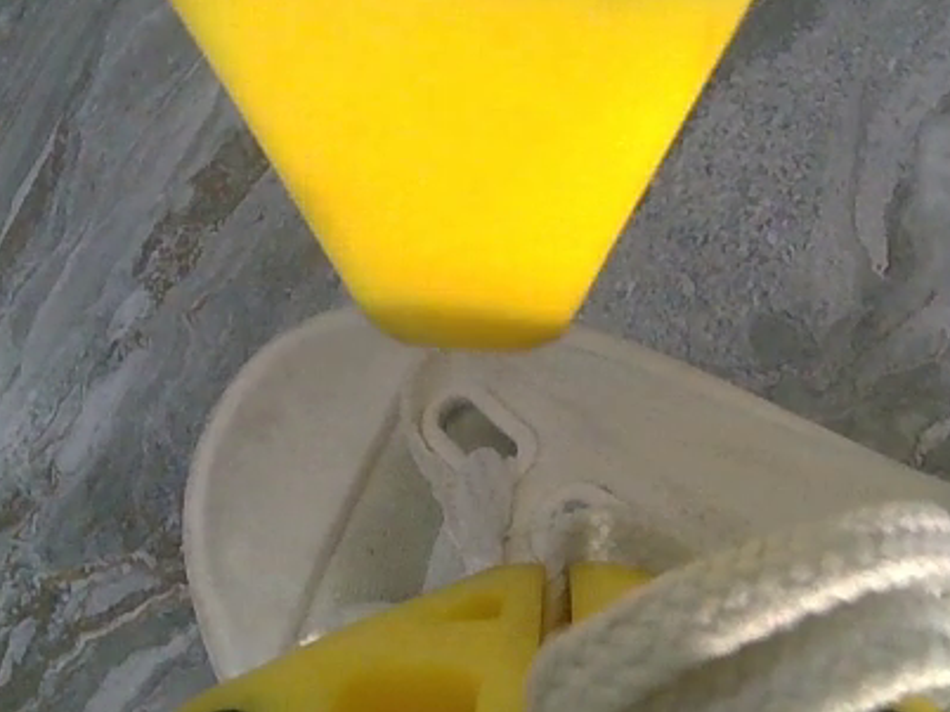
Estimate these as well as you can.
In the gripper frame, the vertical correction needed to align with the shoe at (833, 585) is 1 inch up.
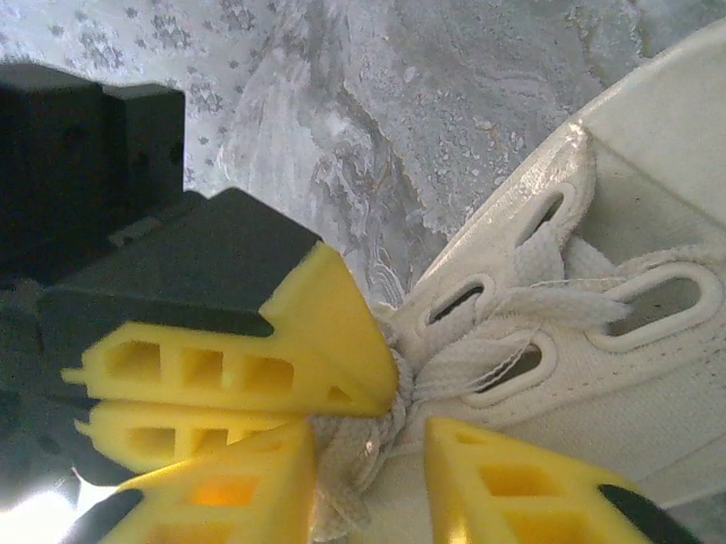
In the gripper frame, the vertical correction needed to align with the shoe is 1 inch up.
